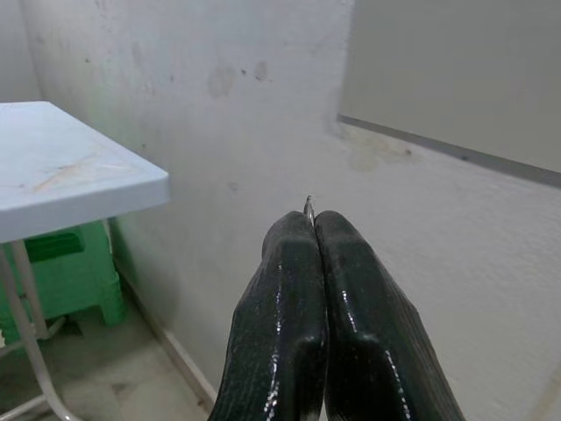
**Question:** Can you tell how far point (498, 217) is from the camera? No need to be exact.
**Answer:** 11 in

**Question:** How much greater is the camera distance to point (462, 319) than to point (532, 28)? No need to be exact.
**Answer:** 3 in

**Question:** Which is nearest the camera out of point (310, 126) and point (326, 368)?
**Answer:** Point (326, 368)

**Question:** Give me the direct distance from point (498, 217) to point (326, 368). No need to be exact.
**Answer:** 11 in

